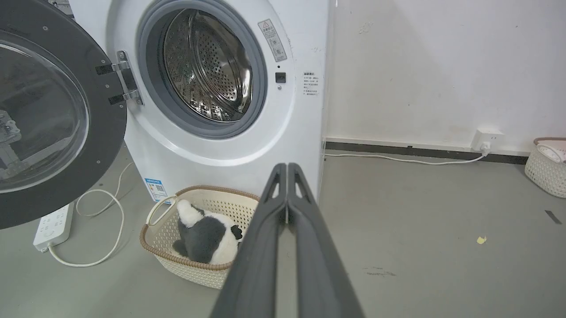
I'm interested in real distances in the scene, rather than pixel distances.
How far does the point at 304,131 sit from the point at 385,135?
2.220 ft

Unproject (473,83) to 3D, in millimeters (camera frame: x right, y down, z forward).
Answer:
(755, -286, 829)

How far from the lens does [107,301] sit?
543 mm

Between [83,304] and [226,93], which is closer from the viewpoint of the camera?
[83,304]

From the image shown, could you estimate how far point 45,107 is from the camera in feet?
1.325

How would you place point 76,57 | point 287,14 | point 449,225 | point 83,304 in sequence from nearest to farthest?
point 287,14 → point 76,57 → point 83,304 → point 449,225

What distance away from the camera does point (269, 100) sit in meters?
0.509

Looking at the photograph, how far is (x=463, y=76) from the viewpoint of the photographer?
0.824 m

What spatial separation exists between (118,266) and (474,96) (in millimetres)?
1399

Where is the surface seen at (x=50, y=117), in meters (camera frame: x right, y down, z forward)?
(-0.466, -0.078, 0.420)

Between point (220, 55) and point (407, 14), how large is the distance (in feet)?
2.307

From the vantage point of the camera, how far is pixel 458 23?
74.0cm

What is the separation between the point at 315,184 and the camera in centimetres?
58.3

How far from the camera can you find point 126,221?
30.65 inches

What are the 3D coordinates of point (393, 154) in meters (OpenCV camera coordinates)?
(0.547, -0.010, 1.057)

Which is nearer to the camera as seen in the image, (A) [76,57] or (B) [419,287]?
(A) [76,57]

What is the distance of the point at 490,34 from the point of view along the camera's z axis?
2.407 ft

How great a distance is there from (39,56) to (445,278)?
101.9cm

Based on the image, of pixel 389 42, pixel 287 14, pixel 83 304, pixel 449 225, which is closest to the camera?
pixel 287 14

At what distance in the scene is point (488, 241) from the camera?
0.635 meters

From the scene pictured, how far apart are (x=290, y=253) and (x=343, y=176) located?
0.446m

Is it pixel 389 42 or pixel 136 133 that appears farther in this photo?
pixel 389 42

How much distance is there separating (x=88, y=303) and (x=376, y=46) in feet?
4.058
